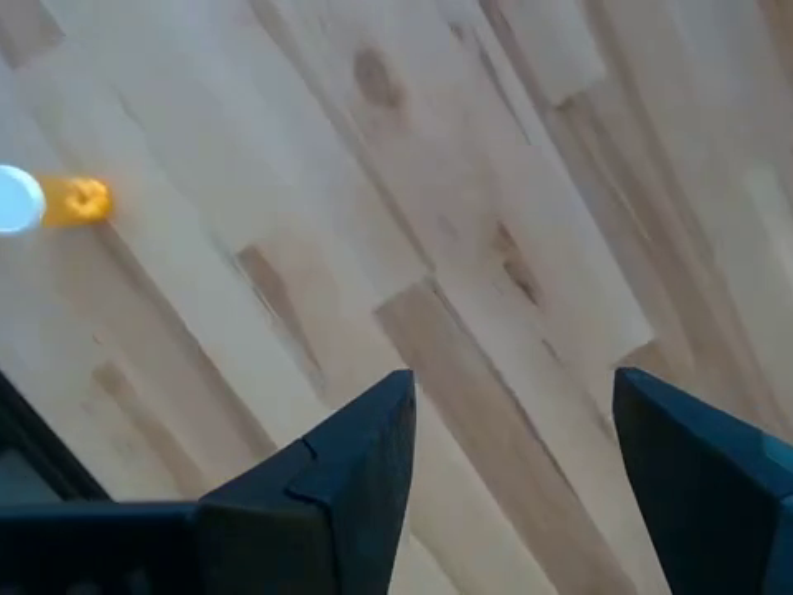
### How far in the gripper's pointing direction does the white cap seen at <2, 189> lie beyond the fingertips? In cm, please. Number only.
11.5

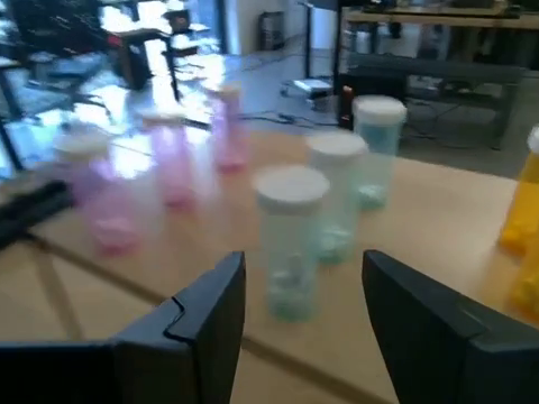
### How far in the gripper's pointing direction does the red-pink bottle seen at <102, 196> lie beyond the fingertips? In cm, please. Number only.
7.1

